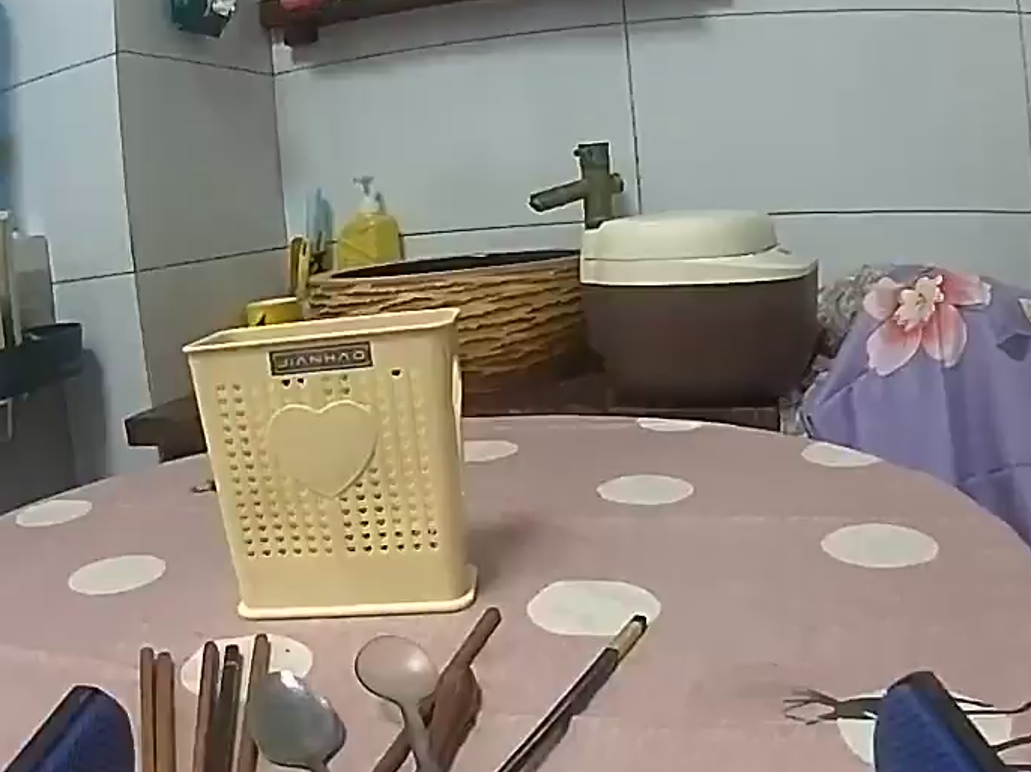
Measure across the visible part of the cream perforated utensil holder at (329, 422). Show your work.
Physical span ≈ 13.3 cm
Opposite edges: (214, 479), (460, 458)
Span in pixels = √((460 − 214)² + (479 − 458)²) = 247 px
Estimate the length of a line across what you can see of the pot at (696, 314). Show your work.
Physical span ≈ 23.2 cm
Opposite edges: (583, 309), (816, 309)
Span in pixels = 816 − 583 = 233 px
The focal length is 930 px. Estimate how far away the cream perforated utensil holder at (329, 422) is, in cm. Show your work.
Distance from the camera = focal length × physical span ÷ span in pixels = 930 × 13.3 ÷ 247 = 50.1 cm
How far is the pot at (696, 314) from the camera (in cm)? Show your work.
Distance from the camera = focal length × physical span ÷ span in pixels = 930 × 23.2 ÷ 233 = 92.6 cm
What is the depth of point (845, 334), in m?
0.919
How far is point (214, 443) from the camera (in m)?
0.470
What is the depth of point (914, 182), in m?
1.200
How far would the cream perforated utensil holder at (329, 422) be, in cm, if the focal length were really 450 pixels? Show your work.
Distance from the camera = focal length × physical span ÷ span in pixels = 450 × 13.3 ÷ 247 = 24.2 cm
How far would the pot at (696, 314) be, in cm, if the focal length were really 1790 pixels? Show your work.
Distance from the camera = focal length × physical span ÷ span in pixels = 1790 × 23.2 ÷ 233 = 178.2 cm
